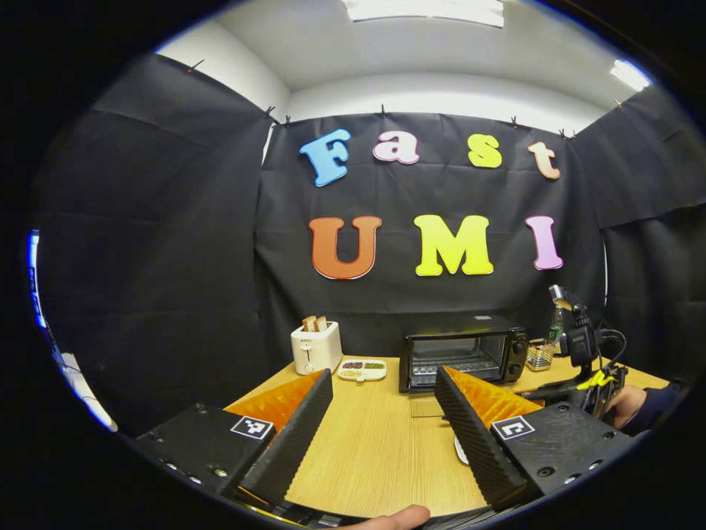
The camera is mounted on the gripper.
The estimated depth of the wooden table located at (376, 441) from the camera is 31cm.
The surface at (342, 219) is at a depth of 100cm.
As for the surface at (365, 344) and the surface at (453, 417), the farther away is the surface at (365, 344).
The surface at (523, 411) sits 6cm from the camera.
